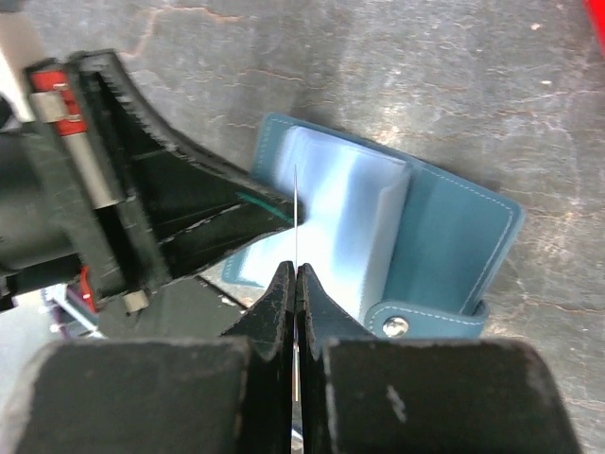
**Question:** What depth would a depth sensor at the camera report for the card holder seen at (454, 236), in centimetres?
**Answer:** 17.0 cm.

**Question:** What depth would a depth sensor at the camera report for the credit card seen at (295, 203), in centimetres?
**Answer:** 20.3 cm.

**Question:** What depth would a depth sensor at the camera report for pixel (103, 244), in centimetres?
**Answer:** 14.2 cm.

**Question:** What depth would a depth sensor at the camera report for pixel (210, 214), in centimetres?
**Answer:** 18.1 cm.

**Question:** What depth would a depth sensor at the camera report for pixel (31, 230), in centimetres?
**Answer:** 14.0 cm.

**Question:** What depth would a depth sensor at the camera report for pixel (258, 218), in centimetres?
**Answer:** 19.4 cm.

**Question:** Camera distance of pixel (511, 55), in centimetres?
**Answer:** 17.5 cm.

